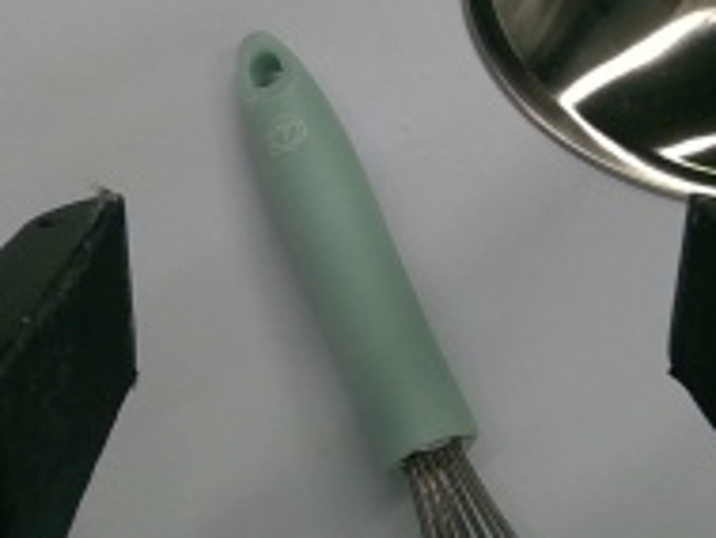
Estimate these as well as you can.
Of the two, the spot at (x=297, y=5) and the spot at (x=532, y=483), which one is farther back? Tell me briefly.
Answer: I'd go with the spot at (x=297, y=5).
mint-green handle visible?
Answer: Yes.
